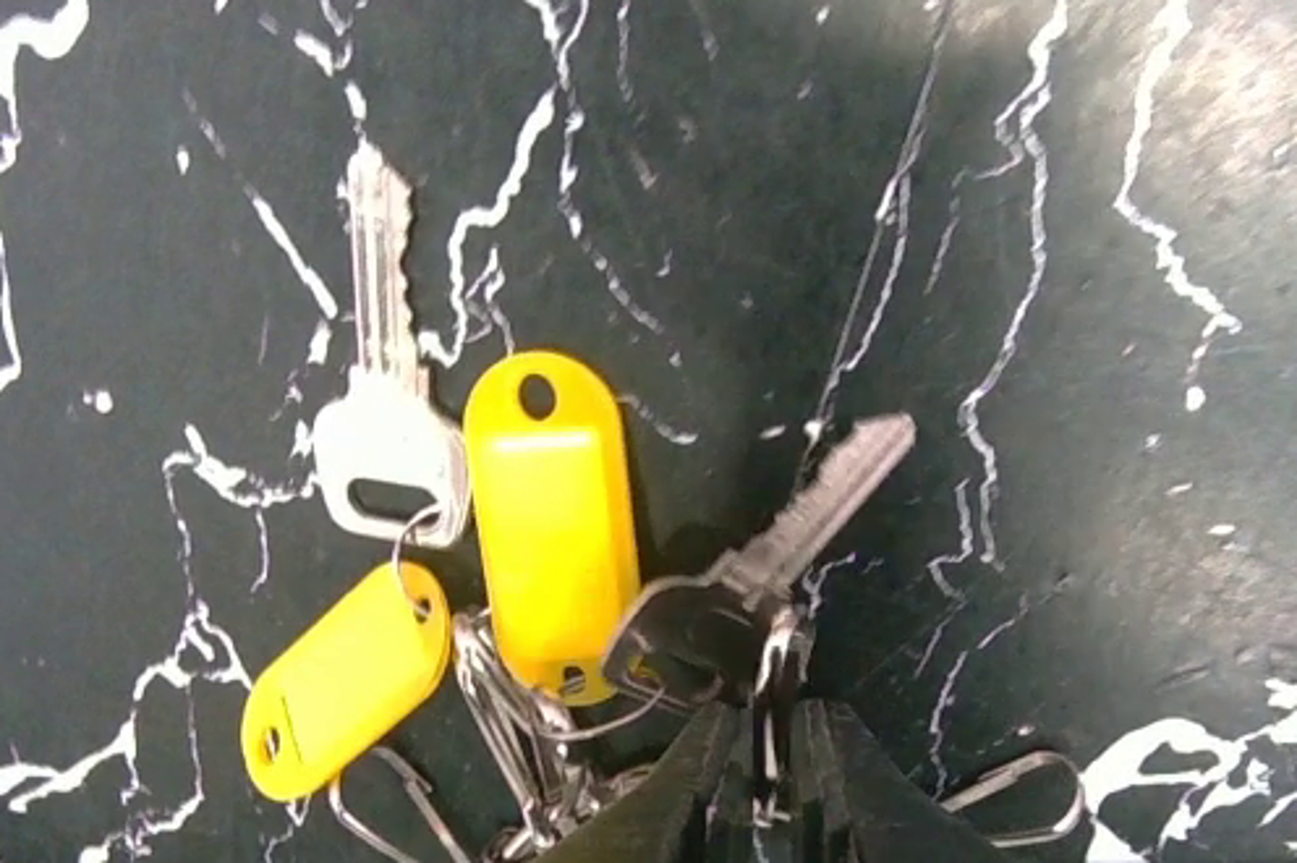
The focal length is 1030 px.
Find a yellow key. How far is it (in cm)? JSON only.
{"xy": [351, 678], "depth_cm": 15.5}
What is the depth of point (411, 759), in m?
0.167
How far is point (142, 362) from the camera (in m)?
0.147
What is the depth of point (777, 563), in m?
0.142
